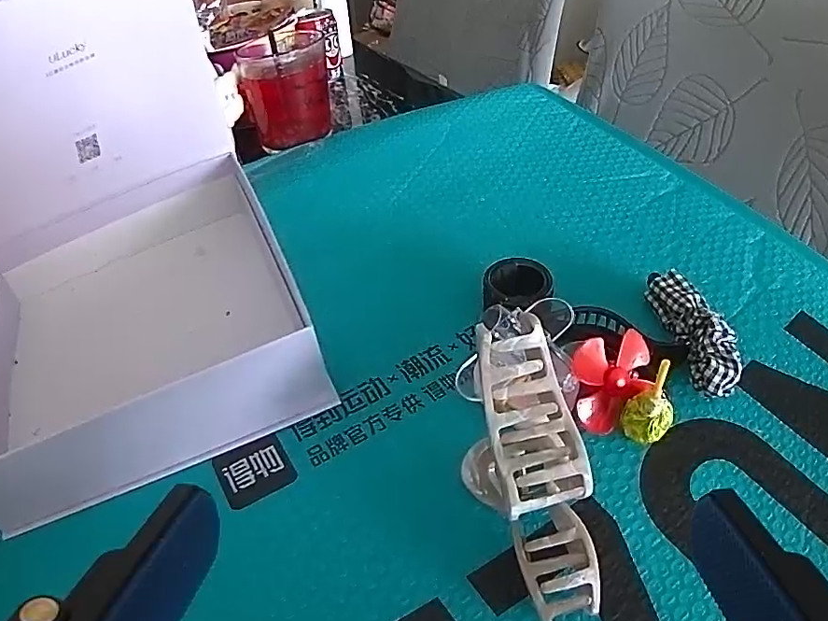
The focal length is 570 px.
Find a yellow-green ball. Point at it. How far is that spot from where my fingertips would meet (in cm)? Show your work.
Where the fingertips would meet: at (446, 471), depth ~ 13.1 cm
Yellow-green ball: at (648, 420), depth ~ 25.6 cm
Ahead = object depth - fingertip depth = 25.6 - 13.1 = 12.5 cm
Right of the fingertips ~ 9.4 cm
Down from the fingertips ~ 1.1 cm
Distance = sqrt(ahead**2 + right**2 + down**2) = sqrt(12.5**2 + 9.4**2 + 1.1**2) = 15.7 cm
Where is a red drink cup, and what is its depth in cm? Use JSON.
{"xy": [288, 91], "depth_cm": 47.3}
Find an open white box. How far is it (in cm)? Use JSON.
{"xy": [142, 345], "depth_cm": 33.6}
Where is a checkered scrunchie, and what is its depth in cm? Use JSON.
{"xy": [698, 331], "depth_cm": 29.0}
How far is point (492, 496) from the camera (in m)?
0.246
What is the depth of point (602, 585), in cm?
22.1
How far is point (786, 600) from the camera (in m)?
0.067
